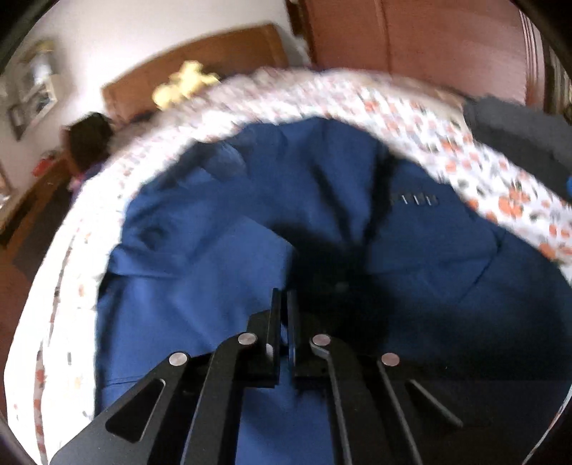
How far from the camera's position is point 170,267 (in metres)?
0.210

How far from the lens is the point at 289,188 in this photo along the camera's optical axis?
24.5cm

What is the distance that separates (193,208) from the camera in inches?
11.27

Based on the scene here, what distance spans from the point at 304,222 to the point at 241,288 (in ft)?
0.270

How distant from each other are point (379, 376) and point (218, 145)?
48.0cm

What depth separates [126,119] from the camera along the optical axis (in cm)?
116.4

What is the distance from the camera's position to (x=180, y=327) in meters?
0.162

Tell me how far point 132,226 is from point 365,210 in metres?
0.318

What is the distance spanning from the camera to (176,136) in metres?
0.668

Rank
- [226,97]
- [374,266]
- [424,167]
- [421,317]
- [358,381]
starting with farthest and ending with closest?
[226,97], [424,167], [374,266], [421,317], [358,381]

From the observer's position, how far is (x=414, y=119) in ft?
1.245

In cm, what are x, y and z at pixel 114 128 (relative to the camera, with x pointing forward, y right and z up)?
(115.7, -133.0, 86.8)

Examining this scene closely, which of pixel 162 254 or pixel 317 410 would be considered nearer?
pixel 317 410

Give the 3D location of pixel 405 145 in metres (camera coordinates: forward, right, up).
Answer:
(0.321, 0.211, 0.167)

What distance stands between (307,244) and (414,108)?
48.0 centimetres

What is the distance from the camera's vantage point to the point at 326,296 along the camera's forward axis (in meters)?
0.151

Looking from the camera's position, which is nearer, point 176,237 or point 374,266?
point 374,266
